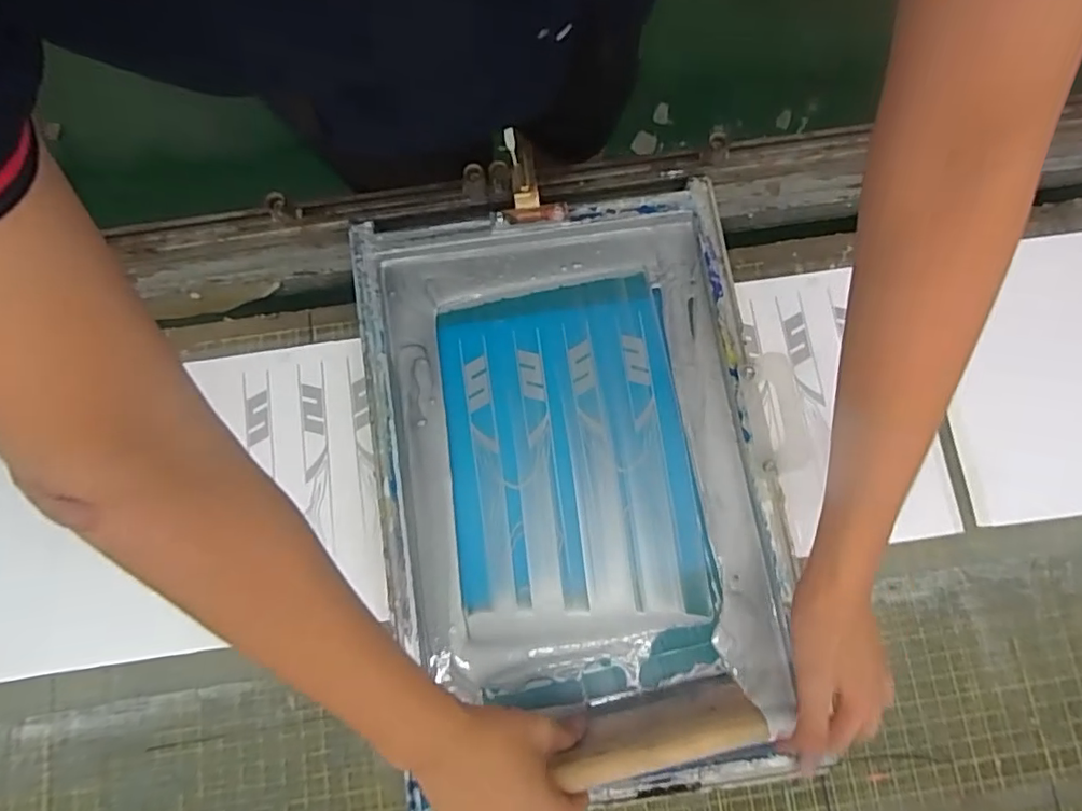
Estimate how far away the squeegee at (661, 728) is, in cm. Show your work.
Endpoints: (550, 770), (762, 712)
Real size ≈ 18.8 cm
Size in pixels = √((762 − 550)² + (770 − 712)²) = 220 px
Focal length ≈ 620 px
Distance from the camera = focal length × real size ÷ size in pixels = 620 × 18.8 ÷ 220 = 53.0 cm
